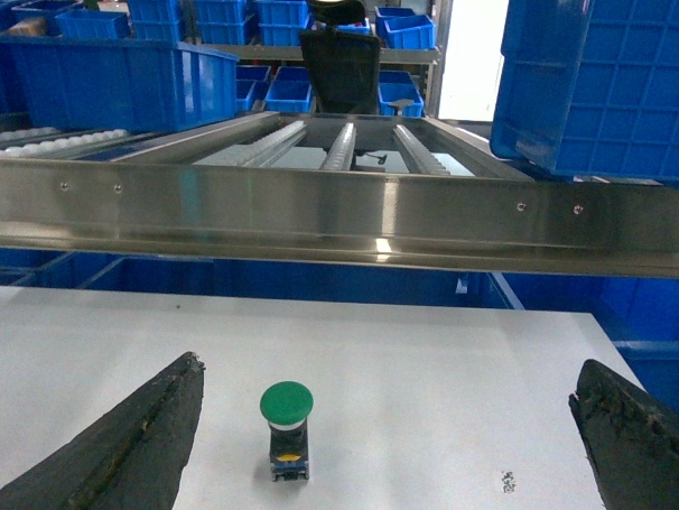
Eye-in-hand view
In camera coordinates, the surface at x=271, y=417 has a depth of 30.7 cm.
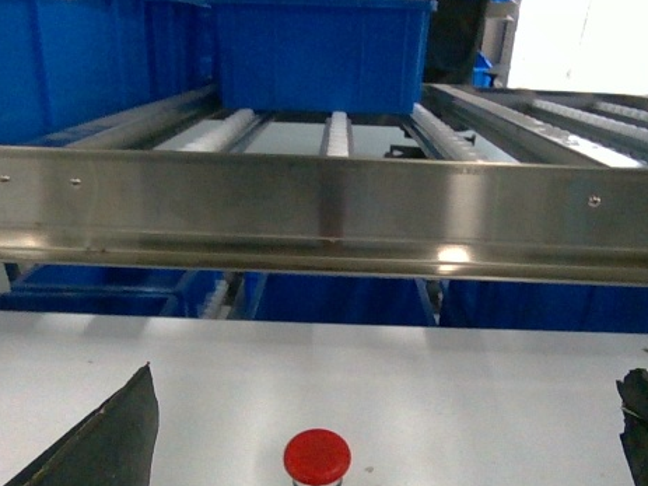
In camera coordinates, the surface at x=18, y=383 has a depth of 45.8 cm.
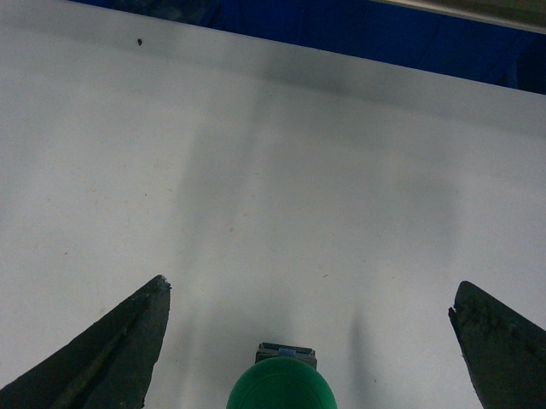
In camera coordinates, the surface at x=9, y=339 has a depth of 18.8 cm.
